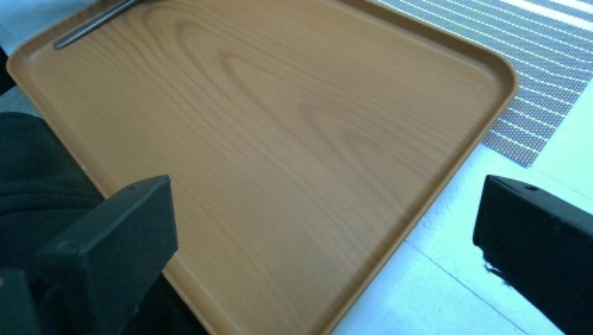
### What is the direct line distance between the spot at pixel column 473, row 176 and the tray at column 267, row 140?
0.138 meters

### For the spot at pixel column 309, row 116 and the spot at pixel column 473, row 176, how much farther from the camera is the first?
0.032 meters

### How far does the tray at column 267, row 140 lie from the point of view of this shot?
0.218 meters

### Work out how far the spot at pixel column 460, row 112 is from the camera's viewpoint.
0.214 meters

### Distance of the spot at pixel column 334, row 141 from the lens?
0.212 meters

### distance from camera to the spot at pixel column 49, row 18?
0.333 meters

### how far apart the spot at pixel column 523, row 194 and the spot at pixel column 334, row 141
0.143 meters

